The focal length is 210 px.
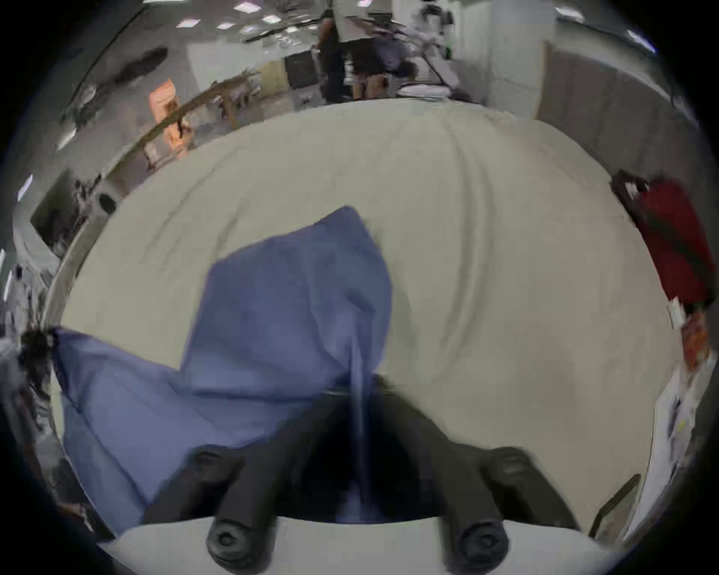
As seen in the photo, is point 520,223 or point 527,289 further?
point 520,223

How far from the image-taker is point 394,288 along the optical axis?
0.13 meters

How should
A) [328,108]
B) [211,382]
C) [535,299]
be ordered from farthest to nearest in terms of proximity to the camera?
[328,108]
[535,299]
[211,382]

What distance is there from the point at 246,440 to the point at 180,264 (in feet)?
0.68

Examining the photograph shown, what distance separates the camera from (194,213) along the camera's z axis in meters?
0.24

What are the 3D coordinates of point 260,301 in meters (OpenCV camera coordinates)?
(-0.055, 0.008, 0.110)

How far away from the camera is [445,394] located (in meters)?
0.10

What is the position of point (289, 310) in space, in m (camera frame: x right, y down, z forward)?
(-0.036, 0.012, 0.105)

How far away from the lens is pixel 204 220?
0.22 m

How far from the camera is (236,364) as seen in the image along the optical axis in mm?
92

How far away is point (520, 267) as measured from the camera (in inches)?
5.18

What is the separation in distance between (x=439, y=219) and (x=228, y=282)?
16.7 centimetres

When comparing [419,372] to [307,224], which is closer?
[419,372]

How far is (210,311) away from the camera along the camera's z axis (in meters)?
0.11

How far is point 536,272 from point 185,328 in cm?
29.0

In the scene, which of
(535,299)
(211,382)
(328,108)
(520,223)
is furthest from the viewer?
(328,108)

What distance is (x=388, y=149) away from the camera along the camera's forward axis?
0.25 metres

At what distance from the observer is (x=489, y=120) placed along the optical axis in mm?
342

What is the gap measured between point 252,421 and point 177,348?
11.6 cm

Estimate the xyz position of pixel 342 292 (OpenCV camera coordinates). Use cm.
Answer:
(-0.9, 0.2, 10.6)

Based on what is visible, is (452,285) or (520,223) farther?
(520,223)

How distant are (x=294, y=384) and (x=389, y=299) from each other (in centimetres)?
6.5

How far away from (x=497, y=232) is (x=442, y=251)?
0.195 ft
